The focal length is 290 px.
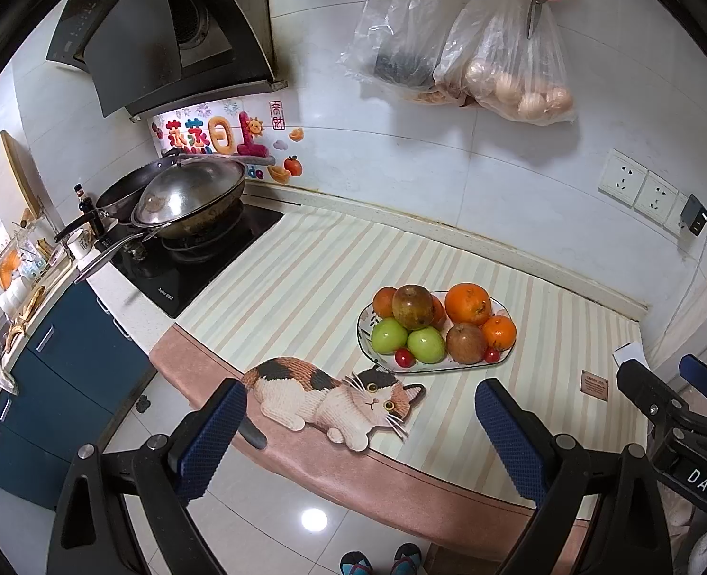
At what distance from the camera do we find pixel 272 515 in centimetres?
82.8

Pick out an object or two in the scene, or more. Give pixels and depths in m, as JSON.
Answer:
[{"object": "cat-shaped mat", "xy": [329, 402], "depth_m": 0.414}, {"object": "black hob", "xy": [177, 273], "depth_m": 0.623}, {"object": "wok", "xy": [187, 198], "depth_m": 0.539}, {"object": "white oval plate", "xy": [504, 357], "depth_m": 0.418}]

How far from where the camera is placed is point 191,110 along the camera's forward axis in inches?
28.59

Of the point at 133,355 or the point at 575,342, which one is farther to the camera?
the point at 133,355

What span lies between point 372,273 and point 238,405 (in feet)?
1.66

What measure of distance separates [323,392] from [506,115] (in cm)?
52.0

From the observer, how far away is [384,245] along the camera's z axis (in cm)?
65.4

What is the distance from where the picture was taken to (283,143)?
0.68 metres

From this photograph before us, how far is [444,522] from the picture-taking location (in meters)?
0.28

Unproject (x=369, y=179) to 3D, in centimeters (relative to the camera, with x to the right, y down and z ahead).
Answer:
(3.7, -25.2, 64.6)

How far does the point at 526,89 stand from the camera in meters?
0.29

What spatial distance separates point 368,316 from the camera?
49.5cm

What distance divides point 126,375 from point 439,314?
1.42 metres

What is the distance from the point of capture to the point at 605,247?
43.4cm

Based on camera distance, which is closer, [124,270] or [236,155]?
[124,270]

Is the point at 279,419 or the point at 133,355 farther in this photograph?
the point at 133,355

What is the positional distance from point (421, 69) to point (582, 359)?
0.58 m

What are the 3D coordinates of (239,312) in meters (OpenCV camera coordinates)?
(-0.224, 0.048, 0.541)
